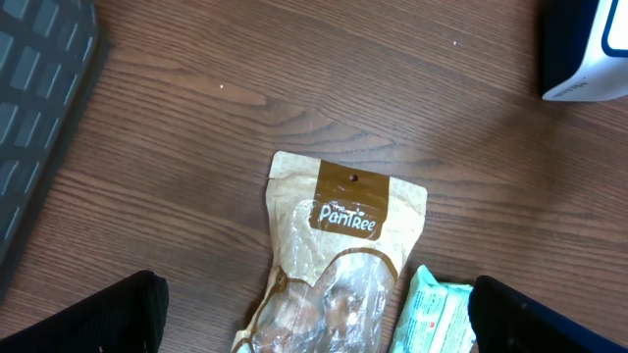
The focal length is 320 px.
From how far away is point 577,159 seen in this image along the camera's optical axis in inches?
13.32

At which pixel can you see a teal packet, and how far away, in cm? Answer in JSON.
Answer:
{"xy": [438, 313], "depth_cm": 28.7}

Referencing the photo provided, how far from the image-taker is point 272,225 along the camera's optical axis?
0.283 m

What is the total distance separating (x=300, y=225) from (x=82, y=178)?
0.663ft

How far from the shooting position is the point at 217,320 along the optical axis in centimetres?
29.5

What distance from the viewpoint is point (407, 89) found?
0.321 metres

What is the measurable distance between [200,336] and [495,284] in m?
0.285

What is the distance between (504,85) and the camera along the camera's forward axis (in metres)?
0.332

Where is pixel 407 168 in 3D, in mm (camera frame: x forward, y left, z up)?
(318, -92, 9)

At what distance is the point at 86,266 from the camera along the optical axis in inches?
11.20

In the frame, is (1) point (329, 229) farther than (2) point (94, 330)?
Yes

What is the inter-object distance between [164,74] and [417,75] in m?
0.246

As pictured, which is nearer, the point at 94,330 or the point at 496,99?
the point at 94,330

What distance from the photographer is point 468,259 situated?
12.67 inches

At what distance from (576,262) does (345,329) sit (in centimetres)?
26.1

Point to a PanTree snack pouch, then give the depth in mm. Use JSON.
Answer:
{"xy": [342, 244], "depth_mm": 283}

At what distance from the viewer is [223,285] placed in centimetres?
29.6

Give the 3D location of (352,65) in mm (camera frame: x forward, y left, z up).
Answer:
(316, -37, 111)

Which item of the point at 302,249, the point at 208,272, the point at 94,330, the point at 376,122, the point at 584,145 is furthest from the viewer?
the point at 584,145
